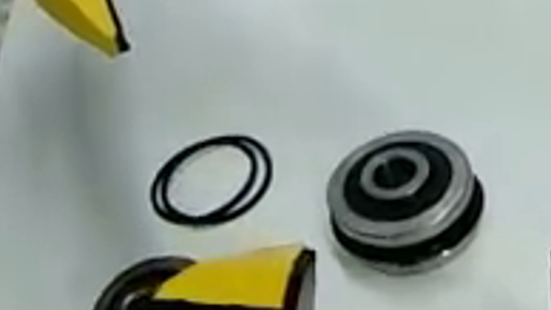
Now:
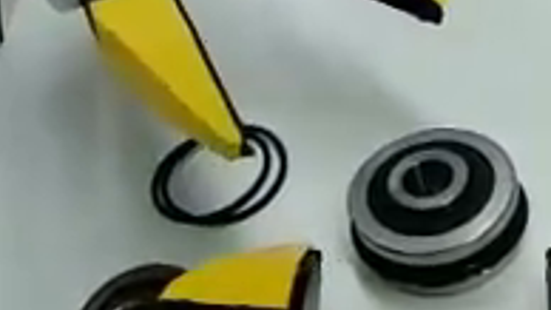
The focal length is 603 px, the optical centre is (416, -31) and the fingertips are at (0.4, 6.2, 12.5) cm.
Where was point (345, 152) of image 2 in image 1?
[321, 153]
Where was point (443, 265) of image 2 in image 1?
[410, 246]
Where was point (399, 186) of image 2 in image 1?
[370, 180]
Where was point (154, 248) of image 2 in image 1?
[155, 246]
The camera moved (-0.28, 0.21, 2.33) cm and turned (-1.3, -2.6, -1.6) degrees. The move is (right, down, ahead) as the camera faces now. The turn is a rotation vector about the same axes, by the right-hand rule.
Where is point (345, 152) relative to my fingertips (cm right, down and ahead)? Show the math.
Same point in image 1: (321, 153)
Lens distortion: too large to triangulate
Depth by eye ≈ 18.5 cm
Right of the camera ≈ -2.3 cm
Down from the camera ≈ 5.8 cm
Offset = (right, down, depth) - fingertips = (-2.3, 5.8, 18.5) - (0.4, 6.2, 12.5) = (-2.7, -0.4, 6.0) cm
If I closed now, would that point be between the fingertips? no
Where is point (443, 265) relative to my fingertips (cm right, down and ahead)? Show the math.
Same point in image 1: (410, 246)
Lens distortion: large, but it mostly cancels out here
Corrected for the turn = (410, 246) rotated by (1.3, 2.6, 1.6) degrees = (430, 230)
Parallax in y = 230 - 265 = -35 px
Pixels from centre = 230 - (-31) = 261 px
Depth = (focal length * move down - pixels from centre * move ahead) / parallax = (603 * 0.21 - 261 * 2.33) / (-35) = (126.63 - 608.13) / (-35) = -481.5 / (-35) = 13.8 cm
Right of the camera ≈ 0.7 cm
Down from the camera ≈ 7.5 cm
Offset = (right, down, depth) - fingertips = (0.7, 7.5, 13.8) - (0.4, 6.2, 12.5) = (0.3, 1.3, 1.3) cm
If I closed now, would that point be between the fingertips? maybe
